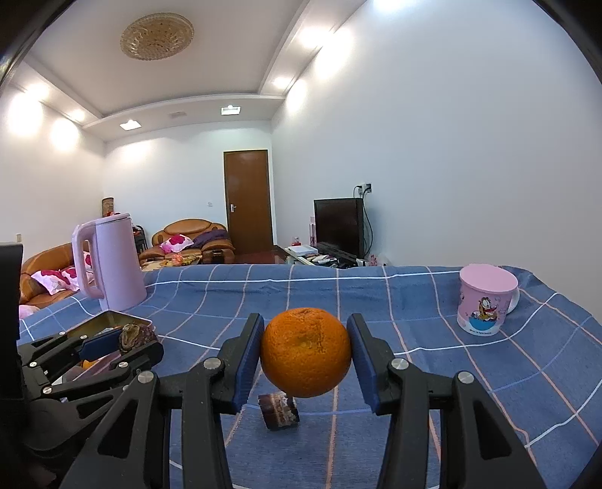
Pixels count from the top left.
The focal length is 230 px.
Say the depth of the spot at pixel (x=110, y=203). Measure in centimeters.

318.4 cm

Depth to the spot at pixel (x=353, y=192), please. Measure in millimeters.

1816 mm

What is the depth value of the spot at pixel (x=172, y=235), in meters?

3.375 m

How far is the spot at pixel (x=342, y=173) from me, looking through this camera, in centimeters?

195.6 cm

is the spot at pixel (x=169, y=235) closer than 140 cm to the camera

no

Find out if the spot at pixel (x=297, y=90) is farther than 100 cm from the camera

yes

